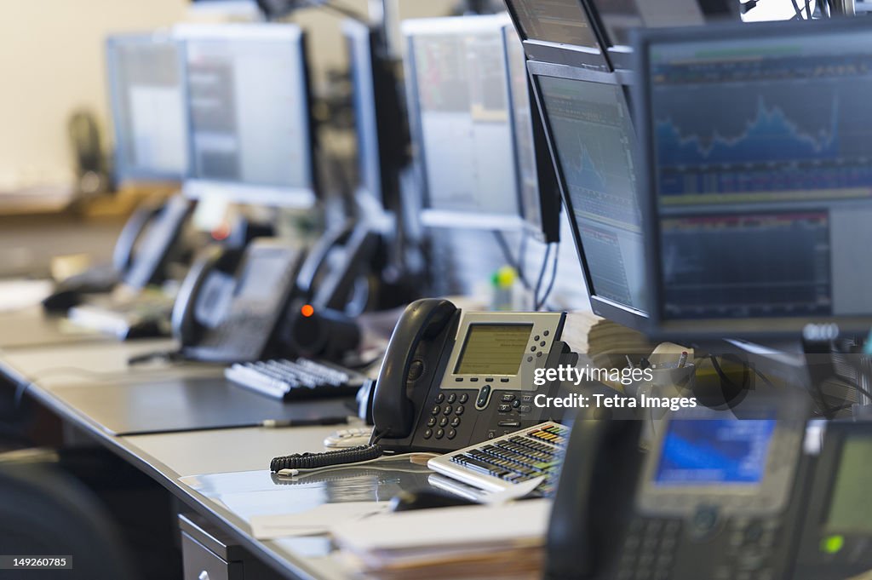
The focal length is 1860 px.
the depth at the second desk phone at [461, 376] (metres)? Format: JSON -> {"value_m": 2.43}
Any idea how wide the second desk phone at [461, 376] is (metres)? Format: JSON -> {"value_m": 0.27}
Looking at this photo, what's the depth of the computer keyboard at [295, 377] (metres)? Format: JSON -> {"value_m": 2.95}
How far back from the lens is the computer monitor at [598, 184] (metres)? Format: JSON -> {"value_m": 2.33}
